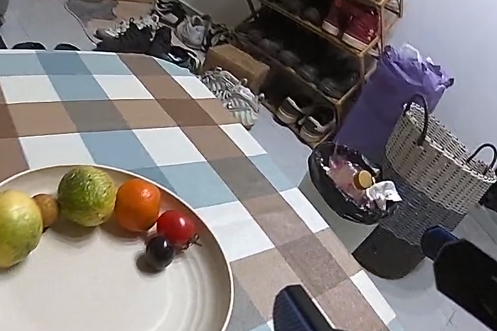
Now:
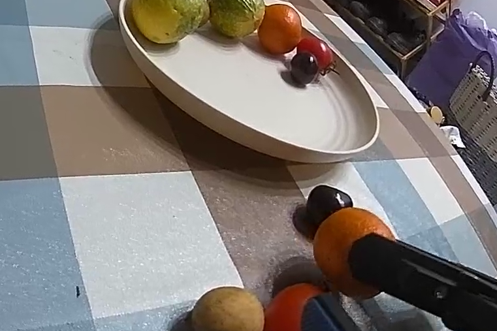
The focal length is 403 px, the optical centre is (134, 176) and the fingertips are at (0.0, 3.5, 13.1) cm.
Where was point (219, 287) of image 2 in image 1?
out of view
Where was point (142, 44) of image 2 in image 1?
out of view
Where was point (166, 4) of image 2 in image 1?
[1, 234]
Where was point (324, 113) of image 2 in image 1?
[179, 298]
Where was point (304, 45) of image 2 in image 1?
[164, 221]
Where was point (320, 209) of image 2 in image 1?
out of view
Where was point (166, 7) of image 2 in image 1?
[1, 236]
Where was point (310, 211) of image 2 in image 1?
out of view
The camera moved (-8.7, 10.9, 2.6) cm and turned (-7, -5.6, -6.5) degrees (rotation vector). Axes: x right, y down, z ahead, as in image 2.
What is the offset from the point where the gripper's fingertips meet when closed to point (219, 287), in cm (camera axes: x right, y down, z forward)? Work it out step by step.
In image 1: out of view, so can't triangulate
Estimated depth ≈ 13.8 cm
Right of the camera ≈ 3.1 cm
Down from the camera ≈ 4.0 cm
Offset = (right, down, depth) - fingertips = (3.1, 4.0, 13.8) - (0.0, 3.5, 13.1) = (3.1, 0.5, 0.7) cm
Between the fingers? maybe
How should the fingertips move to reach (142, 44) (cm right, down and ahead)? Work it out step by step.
In image 1: out of view, so can't triangulate
Estimated depth ≈ 25.4 cm
Right of the camera ≈ 0.5 cm
Down from the camera ≈ -8.7 cm
Offset = (right, down, depth) - fingertips = (0.5, -8.7, 25.4) - (0.0, 3.5, 13.1) = (0.5, -12.2, 12.3) cm
Between the fingers? no
